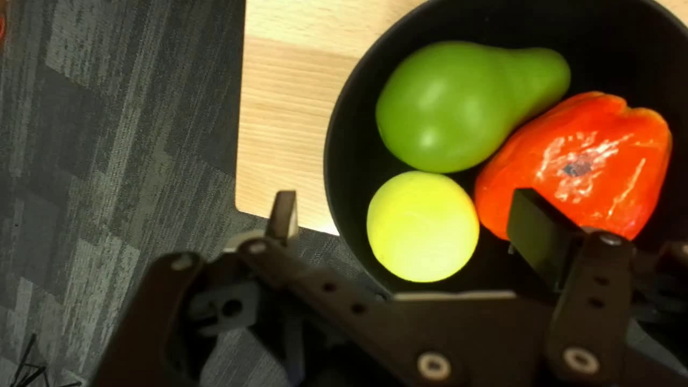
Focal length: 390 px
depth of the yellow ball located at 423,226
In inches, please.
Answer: 7.4
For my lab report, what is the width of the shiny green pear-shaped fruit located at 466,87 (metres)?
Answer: 0.076
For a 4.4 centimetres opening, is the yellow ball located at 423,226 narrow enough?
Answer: No.
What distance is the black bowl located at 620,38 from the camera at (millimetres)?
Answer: 170
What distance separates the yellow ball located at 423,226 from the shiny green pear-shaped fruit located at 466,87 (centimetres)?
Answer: 6.6
